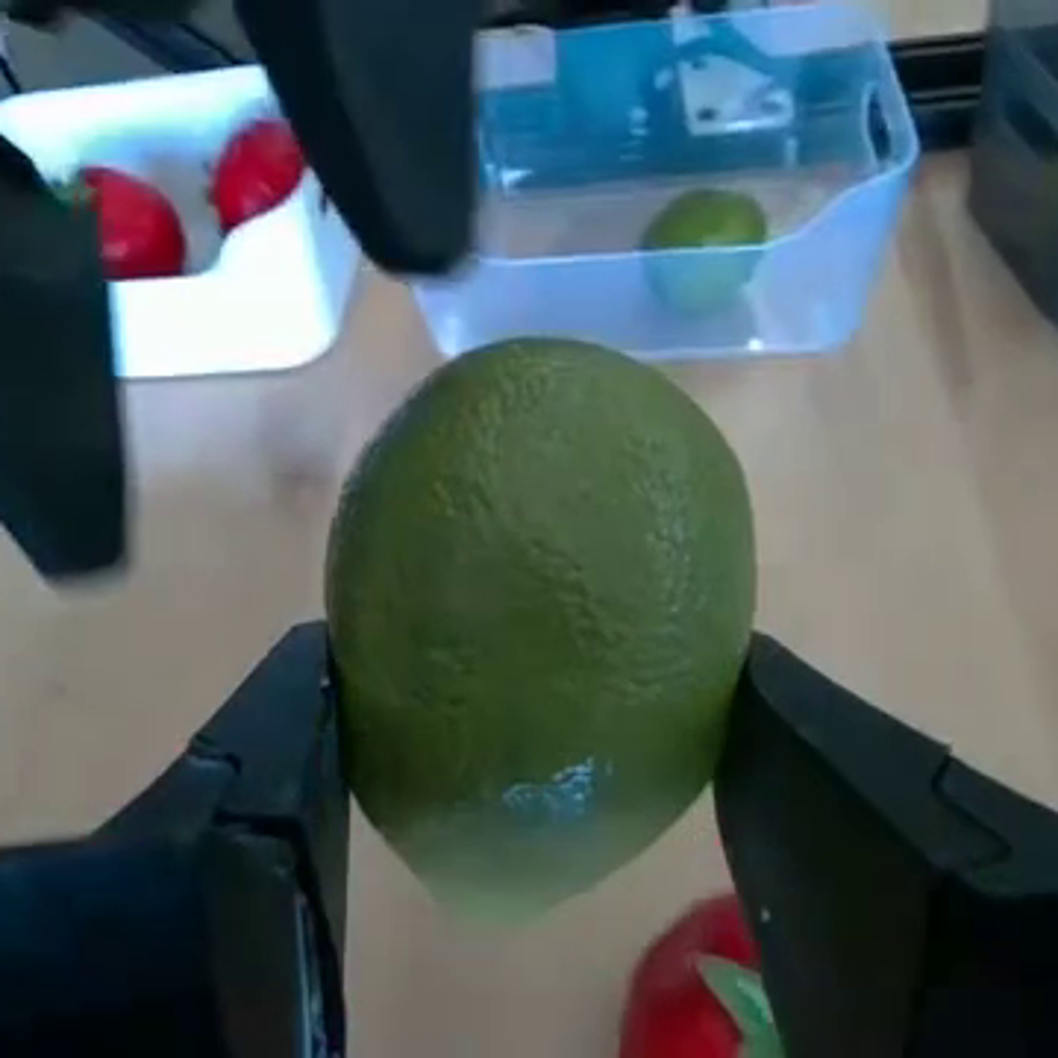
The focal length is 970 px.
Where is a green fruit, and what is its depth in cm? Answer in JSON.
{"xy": [545, 527], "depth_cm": 8.7}
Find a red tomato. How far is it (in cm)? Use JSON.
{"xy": [139, 224], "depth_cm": 41.8}
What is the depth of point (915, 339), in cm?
38.2
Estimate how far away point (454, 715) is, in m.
0.089
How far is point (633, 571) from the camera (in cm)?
8.6
